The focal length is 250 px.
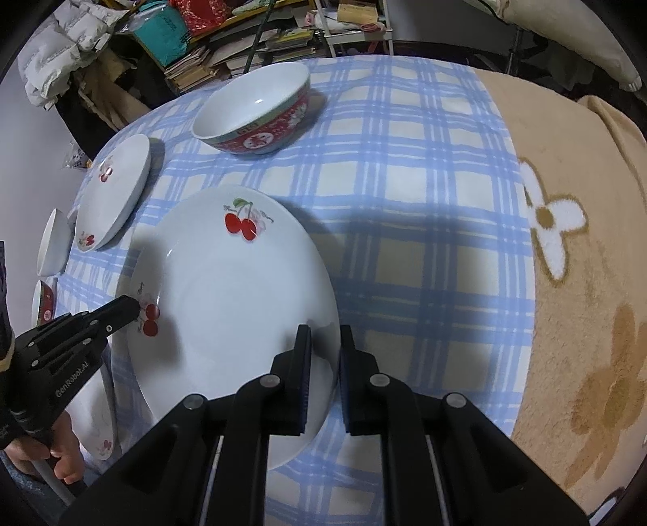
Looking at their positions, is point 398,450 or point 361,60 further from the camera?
point 361,60

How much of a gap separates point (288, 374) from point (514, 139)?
0.808 feet

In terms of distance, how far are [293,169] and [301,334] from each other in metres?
0.135

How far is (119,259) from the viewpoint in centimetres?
22.6

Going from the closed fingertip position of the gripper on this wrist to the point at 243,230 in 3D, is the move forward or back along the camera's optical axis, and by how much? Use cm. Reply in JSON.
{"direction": "forward", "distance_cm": 2.7}

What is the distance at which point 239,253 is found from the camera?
6.38 inches

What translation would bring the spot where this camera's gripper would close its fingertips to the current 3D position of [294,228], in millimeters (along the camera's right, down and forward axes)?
(-16, -58, 1)

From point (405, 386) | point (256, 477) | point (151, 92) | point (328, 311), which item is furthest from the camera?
point (151, 92)

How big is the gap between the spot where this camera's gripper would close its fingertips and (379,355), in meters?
0.036

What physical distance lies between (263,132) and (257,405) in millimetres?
177

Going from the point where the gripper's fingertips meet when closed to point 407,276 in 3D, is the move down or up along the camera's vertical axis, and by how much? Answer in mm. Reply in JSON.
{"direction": "up", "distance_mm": 32}

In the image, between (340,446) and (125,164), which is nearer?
(340,446)

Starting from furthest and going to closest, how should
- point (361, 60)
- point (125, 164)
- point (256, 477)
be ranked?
1. point (125, 164)
2. point (361, 60)
3. point (256, 477)

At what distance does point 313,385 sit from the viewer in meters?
0.112

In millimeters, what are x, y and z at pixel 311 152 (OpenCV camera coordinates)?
(-9, -95, 189)

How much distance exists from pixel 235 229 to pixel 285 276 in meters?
0.051

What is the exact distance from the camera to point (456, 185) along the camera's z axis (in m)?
0.150

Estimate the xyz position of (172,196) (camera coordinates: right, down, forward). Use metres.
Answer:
(-0.159, -0.077, 0.223)

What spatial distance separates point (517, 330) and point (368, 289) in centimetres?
10.1

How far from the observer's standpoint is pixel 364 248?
0.156 meters

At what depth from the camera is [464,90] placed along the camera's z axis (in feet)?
0.592

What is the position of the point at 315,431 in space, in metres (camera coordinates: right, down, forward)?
(-0.003, 0.078, 0.101)

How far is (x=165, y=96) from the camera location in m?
0.776

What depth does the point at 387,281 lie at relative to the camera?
14.7 cm

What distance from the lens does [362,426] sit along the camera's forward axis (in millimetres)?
66

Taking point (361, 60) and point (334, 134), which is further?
point (361, 60)

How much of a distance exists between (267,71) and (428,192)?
0.196 metres
